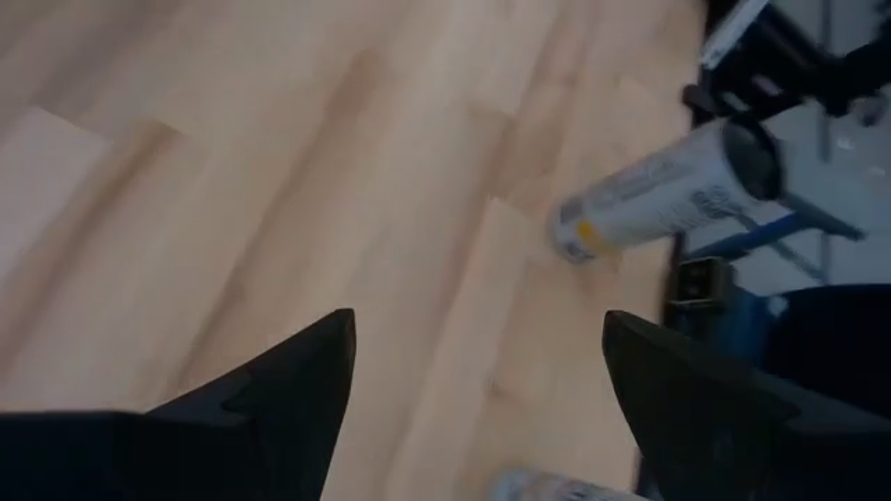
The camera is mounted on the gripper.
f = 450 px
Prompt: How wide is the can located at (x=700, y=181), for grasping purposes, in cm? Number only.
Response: 5.3

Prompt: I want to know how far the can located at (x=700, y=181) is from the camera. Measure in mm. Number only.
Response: 261

